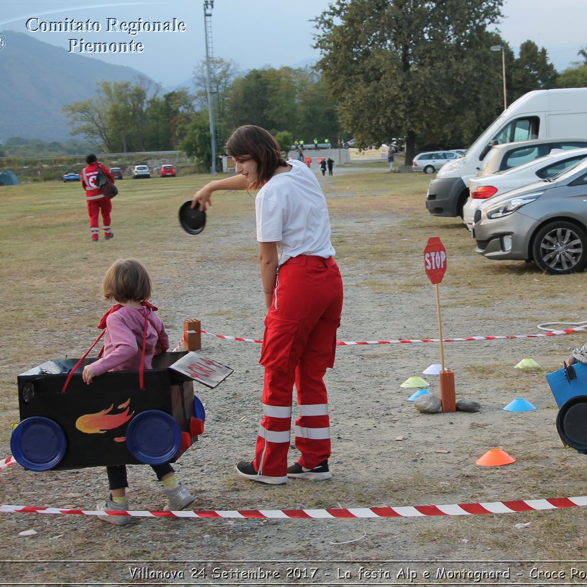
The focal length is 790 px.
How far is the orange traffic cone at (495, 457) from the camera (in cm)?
472.3
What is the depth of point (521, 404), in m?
5.801
